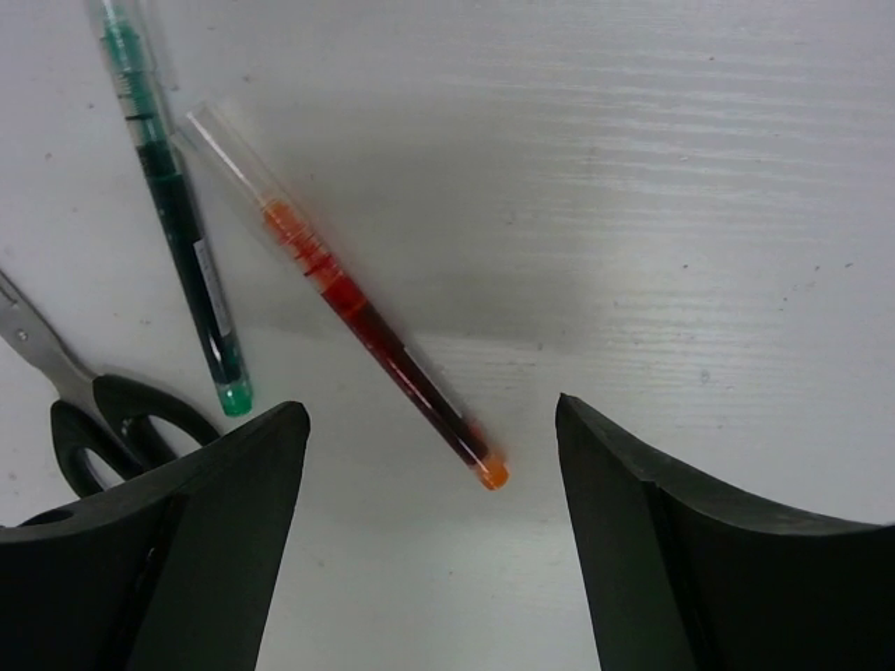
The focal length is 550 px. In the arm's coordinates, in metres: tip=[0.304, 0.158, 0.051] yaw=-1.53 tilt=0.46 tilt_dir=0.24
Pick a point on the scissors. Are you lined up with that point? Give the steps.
Scissors: at (101, 413)
Going straight down, the gripper lands at: (441, 369)
Error right in the picture: about -0.116 m
Error up in the picture: about -0.019 m
Picture right, in the arm's axes = (cos(yaw), sin(yaw)) = (cos(-1.53), sin(-1.53)) = (0.041, -0.999)
Picture up, in the arm's axes = (-sin(yaw), cos(yaw)) = (0.999, 0.041)
Move = error right * picture right + error up * picture up = -0.116 * (0.041, -0.999) + (-0.019) * (0.999, 0.041) = (-0.024, 0.115) m
Target = tip + move = (0.304, 0.158) + (-0.024, 0.115) = (0.280, 0.273) m
Length of the move = sqrt((-0.024)^2 + 0.115^2) = 0.117 m
Lined up (within 0.02 m)? 0.117 >= 0.02, so no
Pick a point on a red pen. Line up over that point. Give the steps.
Red pen: at (206, 136)
Going straight down, the gripper lands at: (441, 369)
Error right in the picture: about -0.060 m
Error up in the picture: about 0.069 m
Picture right, in the arm's axes = (cos(yaw), sin(yaw)) = (cos(-1.53), sin(-1.53)) = (0.041, -0.999)
Picture up, in the arm's axes = (-sin(yaw), cos(yaw)) = (0.999, 0.041)
Move = error right * picture right + error up * picture up = -0.060 * (0.041, -0.999) + 0.069 * (0.999, 0.041) = (0.066, 0.063) m
Target = tip + move = (0.304, 0.158) + (0.066, 0.063) = (0.370, 0.221) m
Length of the move = sqrt(0.066^2 + 0.063^2) = 0.091 m
Lined up already (within 0.02 m)? 0.091 >= 0.02, so no
